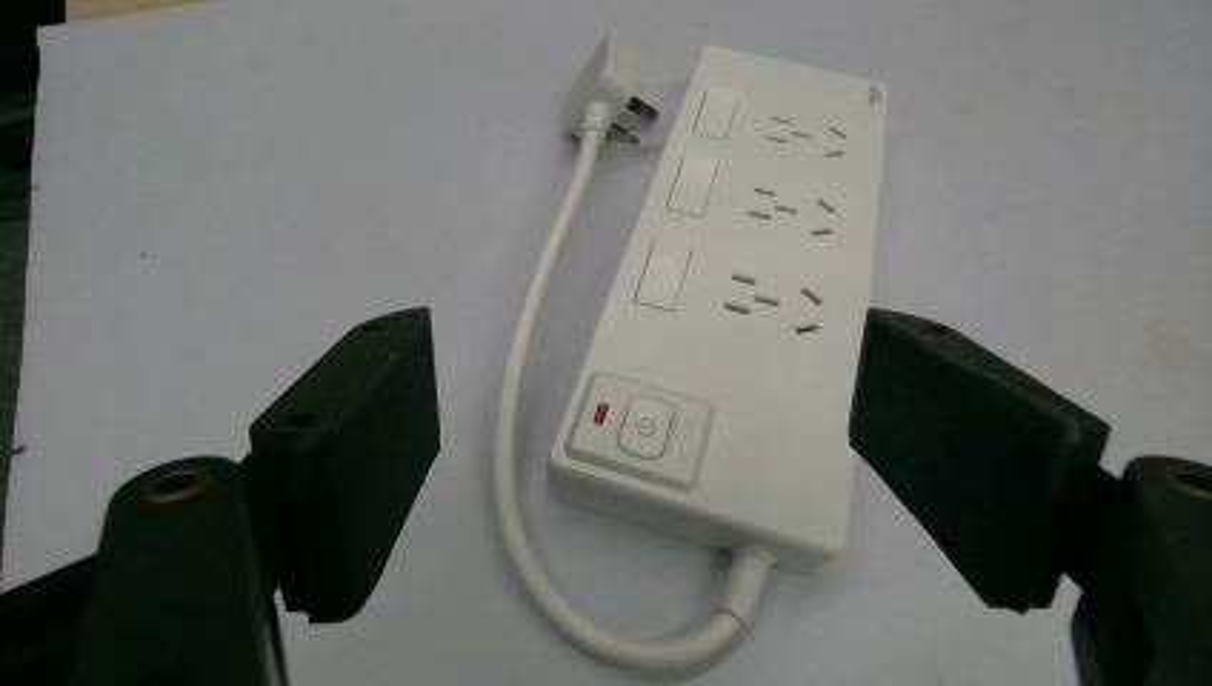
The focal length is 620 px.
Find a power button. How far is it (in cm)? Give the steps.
Location: (650, 413)
Opposite edges: (637, 456), (654, 398)
Size in the image = sqrt((654 - 637)^2 + (456 - 398)^2) = 60 px
Physical size: about 1.8 cm
Distance = focal length * physical size / size in the image = 620 * 1.8 / 60 = 18.6 cm
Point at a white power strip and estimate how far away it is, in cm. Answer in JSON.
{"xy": [704, 450], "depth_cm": 17.9}
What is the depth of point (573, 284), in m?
0.24
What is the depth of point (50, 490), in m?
0.19
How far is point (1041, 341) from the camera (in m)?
0.23
